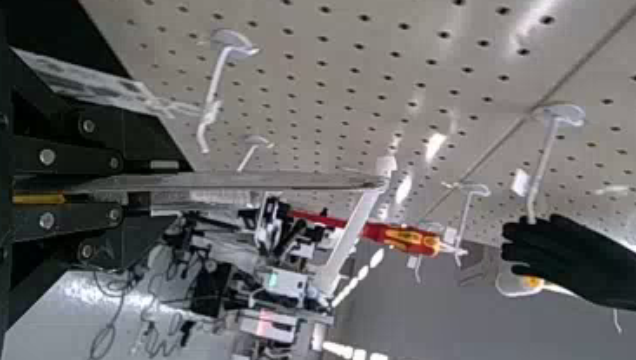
**Give the depth of the surface at 384,124 relative to the camera. Reply in plain English.**
Roughly 38.5 centimeters from the viewpoint.

**Camera-to-surface at 527,138 range? Reply in plain English.**
Around 35.0 centimeters.

**how far away is the surface at 530,200 from the camera in this shot
Reply in plain English.**
That's 28.2 centimeters.

**Guess how far the surface at 501,120 is from the lens. Reply in plain English.**
The camera is 33.5 centimeters from the surface at 501,120.

**Let me know the depth of the surface at 195,308. Reply in plain English.**
The surface at 195,308 sits about 357.6 centimeters away.

**Who's farther from the camera here, the surface at 195,345 or the surface at 586,21? Reply in plain English.**
That's the surface at 195,345.

**need distance the surface at 530,200 to the surface at 384,124
Reply in plain English.**
Looks like 15.8 centimeters.

